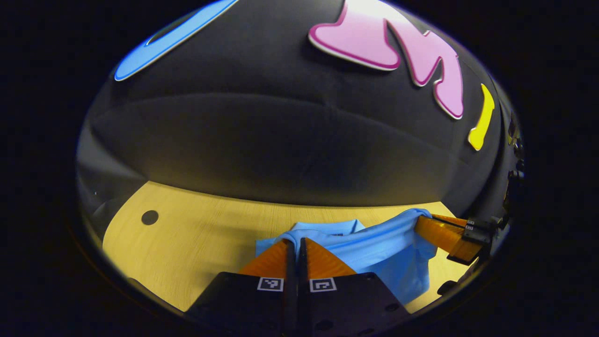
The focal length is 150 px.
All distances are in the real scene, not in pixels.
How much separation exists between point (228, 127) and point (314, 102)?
11.0cm

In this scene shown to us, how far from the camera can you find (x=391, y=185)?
0.912ft

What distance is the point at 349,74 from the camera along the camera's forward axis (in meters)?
0.125

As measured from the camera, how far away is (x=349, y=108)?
0.156 m

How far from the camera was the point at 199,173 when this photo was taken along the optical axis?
23.1 cm

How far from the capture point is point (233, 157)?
8.13 inches

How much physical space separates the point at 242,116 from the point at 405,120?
8.59 inches

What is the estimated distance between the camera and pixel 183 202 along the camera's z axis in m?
0.256

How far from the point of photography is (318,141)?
191mm

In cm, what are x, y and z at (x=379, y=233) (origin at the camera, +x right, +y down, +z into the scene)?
(9.8, 9.1, 16.2)

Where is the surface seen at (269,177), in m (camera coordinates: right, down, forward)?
(-0.054, 0.010, 0.243)

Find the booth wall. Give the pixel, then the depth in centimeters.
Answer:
(281,150), 20.0 centimeters

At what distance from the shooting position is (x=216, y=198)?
29.8 cm

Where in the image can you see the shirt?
(374,245)

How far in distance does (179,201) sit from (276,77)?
1.125 feet

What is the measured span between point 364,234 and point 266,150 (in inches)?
7.00

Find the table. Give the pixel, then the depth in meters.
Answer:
(187,243), 0.176 meters

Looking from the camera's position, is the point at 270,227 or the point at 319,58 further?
the point at 270,227

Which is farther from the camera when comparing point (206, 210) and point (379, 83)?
point (206, 210)

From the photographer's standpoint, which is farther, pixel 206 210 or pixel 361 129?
pixel 206 210
